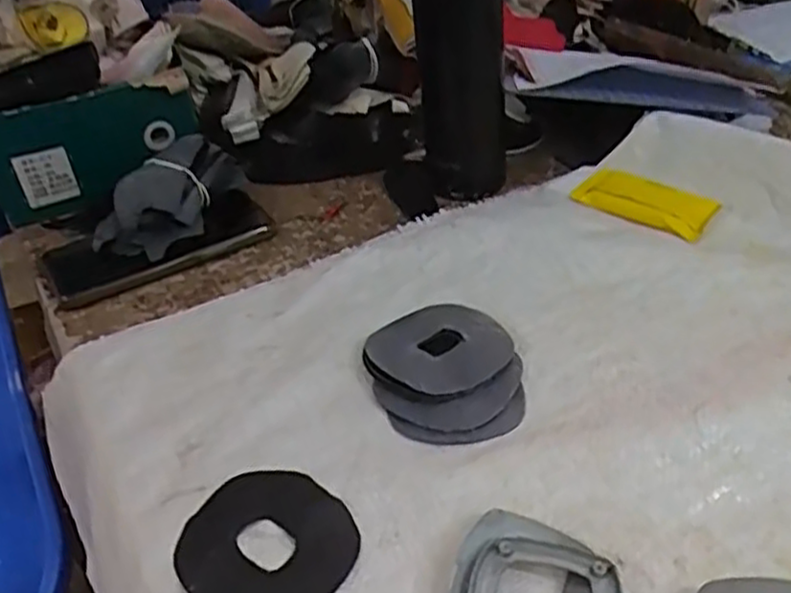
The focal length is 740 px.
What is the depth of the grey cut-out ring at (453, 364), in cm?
44.1
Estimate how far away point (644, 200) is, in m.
0.550
